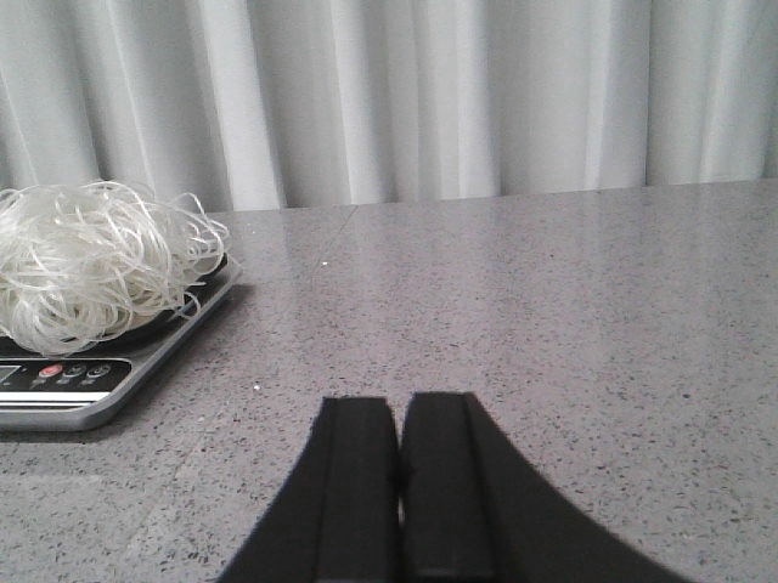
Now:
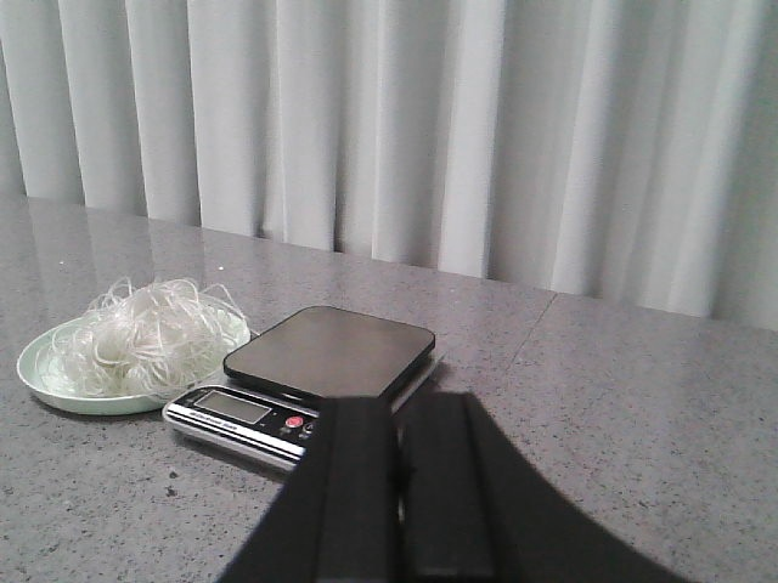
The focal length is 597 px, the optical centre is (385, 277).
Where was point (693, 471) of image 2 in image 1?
[498, 309]
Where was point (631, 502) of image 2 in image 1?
[443, 347]
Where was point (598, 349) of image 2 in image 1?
[401, 239]
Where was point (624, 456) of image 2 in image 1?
[433, 314]
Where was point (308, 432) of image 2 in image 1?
[68, 375]
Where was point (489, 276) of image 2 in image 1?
[288, 206]
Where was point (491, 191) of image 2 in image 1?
[266, 112]
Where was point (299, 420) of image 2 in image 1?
[56, 366]
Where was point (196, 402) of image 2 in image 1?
out of view
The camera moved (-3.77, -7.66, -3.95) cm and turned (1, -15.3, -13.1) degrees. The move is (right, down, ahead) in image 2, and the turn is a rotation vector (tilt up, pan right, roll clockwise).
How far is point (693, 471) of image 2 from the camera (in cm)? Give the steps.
Same point in image 1: (498, 309)
Lens distortion: small
Without the rotation = (498, 309) rotated by (-1, 15.3, 13.1) degrees = (662, 369)
Parallax in y = 369 - 471 = -102 px
Pixels from centre = 369 - 277 = 92 px
Depth = (focal length × move down - pixels from centre × move ahead) / parallax = (597 × (-7.66) - 92 × (-3.95)) / (-102) = (-4573.02 - (-363.4)) / (-102) = -4209.62 / (-102) = 41.3 cm
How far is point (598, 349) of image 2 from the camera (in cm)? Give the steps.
Same point in image 1: (401, 239)
Lens distortion: small
Without the rotation = (401, 239) rotated by (-1, 15.3, 13.1) degrees = (572, 272)
Parallax in y = 272 - 349 = -77 px
Pixels from centre = 272 - 277 = -5 px
Depth = (focal length × move down - pixels from centre × move ahead) / parallax = (597 × (-7.66) - (-5) × (-3.95)) / (-77) = (-4573.02 - 19.75) / (-77) = -4592.77 / (-77) = 59.6 cm
